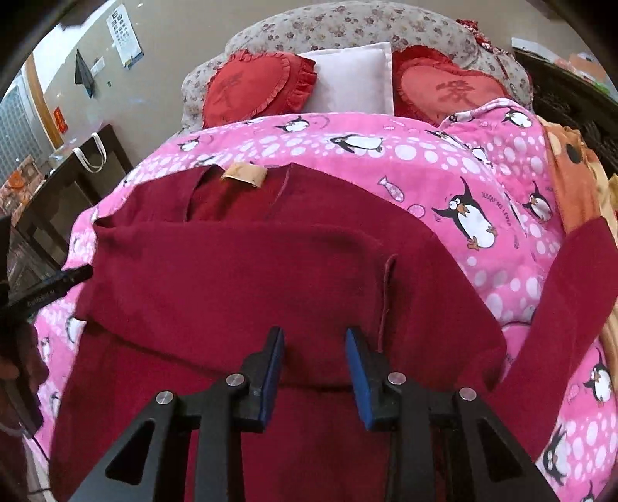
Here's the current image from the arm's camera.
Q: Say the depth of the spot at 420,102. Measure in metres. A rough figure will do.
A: 0.47 metres
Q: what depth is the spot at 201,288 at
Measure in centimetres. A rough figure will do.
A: 16 centimetres
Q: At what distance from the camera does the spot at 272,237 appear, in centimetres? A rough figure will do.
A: 15 centimetres
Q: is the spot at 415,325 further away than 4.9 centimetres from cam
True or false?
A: true
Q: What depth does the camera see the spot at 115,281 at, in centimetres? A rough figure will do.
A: 19 centimetres
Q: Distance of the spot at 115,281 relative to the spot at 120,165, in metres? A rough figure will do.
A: 1.84 metres
